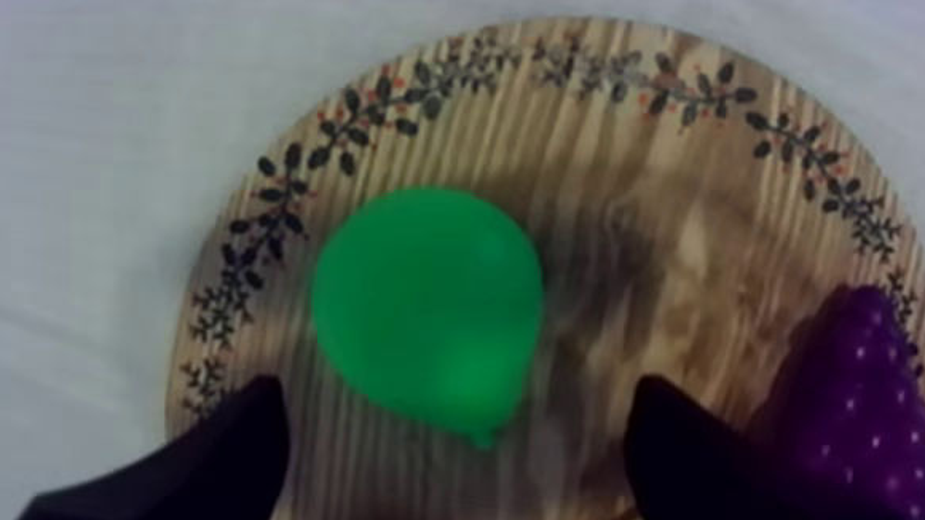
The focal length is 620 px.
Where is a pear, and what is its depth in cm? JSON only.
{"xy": [428, 321], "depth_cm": 16.5}
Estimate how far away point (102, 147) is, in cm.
22.4
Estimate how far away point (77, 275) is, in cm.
23.0
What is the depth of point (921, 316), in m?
0.200
